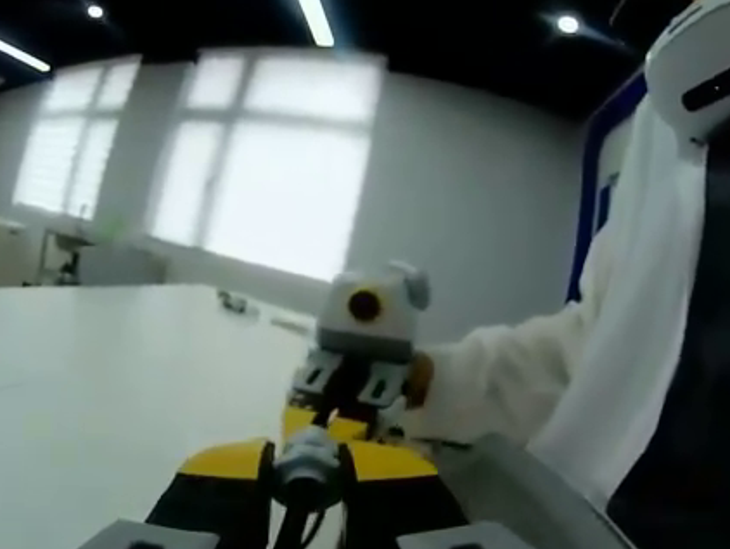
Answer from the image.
For the log: distance between point [248, 70] and point [97, 393]? I need it in metres. Digits only.
2.80
Work out how far point [9, 234] is from the camera's viewpoint. I need it in metres. Digits only.
1.96
Can you tell if point [97, 393] is closer to the camera than point [248, 70]? (Y/N)
Y
